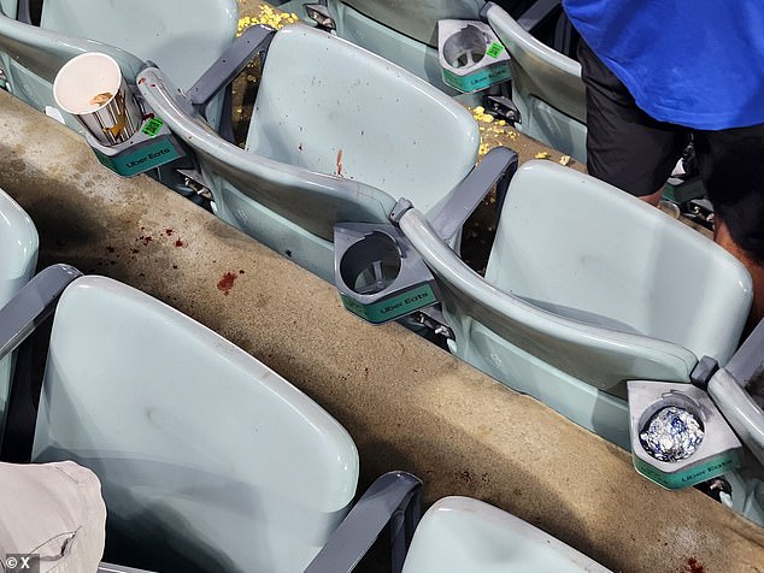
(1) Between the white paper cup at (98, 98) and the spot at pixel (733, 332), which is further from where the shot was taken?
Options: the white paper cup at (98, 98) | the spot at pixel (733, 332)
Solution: the white paper cup at (98, 98)
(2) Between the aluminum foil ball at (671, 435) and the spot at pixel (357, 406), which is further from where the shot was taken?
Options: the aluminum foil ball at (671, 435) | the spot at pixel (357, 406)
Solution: the spot at pixel (357, 406)
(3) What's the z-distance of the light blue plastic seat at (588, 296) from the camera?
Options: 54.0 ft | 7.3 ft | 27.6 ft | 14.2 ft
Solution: 7.3 ft
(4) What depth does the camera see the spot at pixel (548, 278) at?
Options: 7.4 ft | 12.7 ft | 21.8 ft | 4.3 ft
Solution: 7.4 ft
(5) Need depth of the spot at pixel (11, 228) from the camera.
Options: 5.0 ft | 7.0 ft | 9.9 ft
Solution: 7.0 ft
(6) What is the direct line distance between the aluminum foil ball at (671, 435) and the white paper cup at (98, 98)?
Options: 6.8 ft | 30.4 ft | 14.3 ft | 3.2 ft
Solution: 3.2 ft
